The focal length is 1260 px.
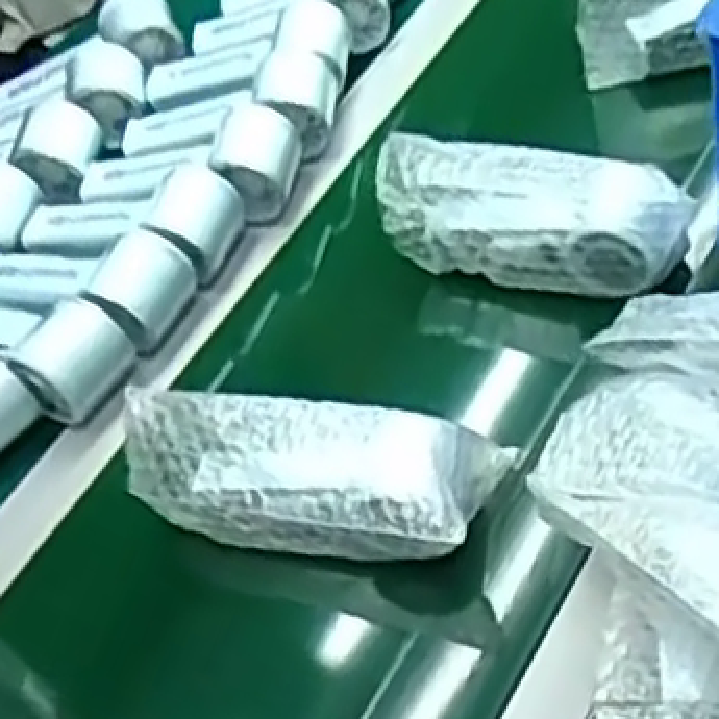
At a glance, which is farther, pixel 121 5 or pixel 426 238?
pixel 121 5

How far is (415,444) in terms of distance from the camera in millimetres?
657

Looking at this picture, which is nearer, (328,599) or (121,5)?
(328,599)

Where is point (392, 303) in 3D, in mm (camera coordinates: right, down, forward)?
(42, -64, 1513)

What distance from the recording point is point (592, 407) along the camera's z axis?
0.655 meters

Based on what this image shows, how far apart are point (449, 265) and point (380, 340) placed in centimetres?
76.1

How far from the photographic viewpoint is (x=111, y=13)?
102.9cm

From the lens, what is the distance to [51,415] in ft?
2.632

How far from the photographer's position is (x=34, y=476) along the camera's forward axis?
0.798m

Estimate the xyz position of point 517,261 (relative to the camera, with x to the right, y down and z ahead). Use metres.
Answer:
(0.098, -0.059, 0.780)

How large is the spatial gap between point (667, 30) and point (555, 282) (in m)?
0.227

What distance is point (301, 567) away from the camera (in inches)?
28.68

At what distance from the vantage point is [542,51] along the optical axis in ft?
3.252

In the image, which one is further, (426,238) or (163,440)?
(426,238)

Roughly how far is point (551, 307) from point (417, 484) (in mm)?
216

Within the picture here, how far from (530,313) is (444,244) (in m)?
0.074

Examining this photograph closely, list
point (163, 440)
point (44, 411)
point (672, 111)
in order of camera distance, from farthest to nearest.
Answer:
point (672, 111) > point (44, 411) > point (163, 440)

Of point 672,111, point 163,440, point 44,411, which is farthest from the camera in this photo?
point 672,111

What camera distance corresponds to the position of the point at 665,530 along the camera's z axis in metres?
0.552

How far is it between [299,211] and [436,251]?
14.5 centimetres

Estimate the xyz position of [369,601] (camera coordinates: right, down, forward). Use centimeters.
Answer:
(0.6, 13.9, 71.7)

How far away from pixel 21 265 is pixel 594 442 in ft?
1.431

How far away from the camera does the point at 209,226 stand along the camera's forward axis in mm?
842
